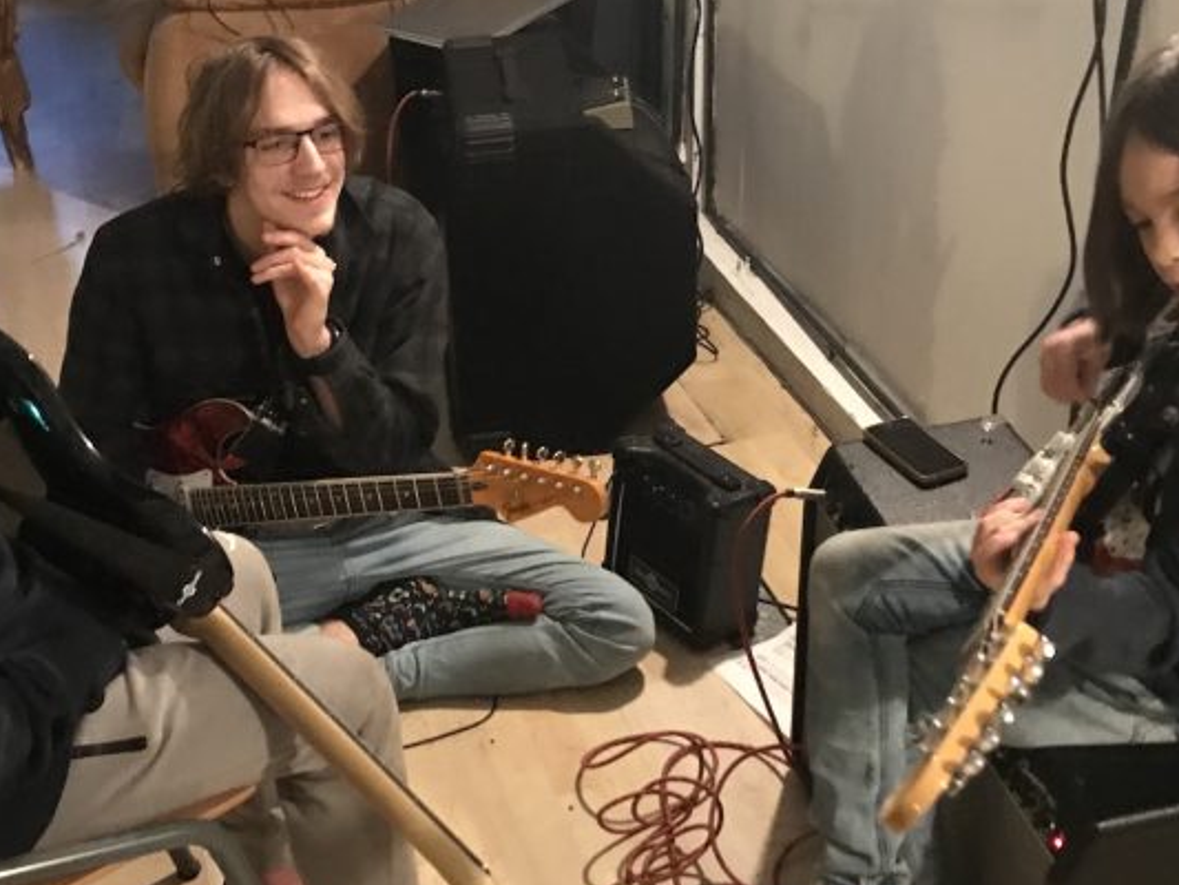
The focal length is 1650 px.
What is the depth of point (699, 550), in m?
2.143
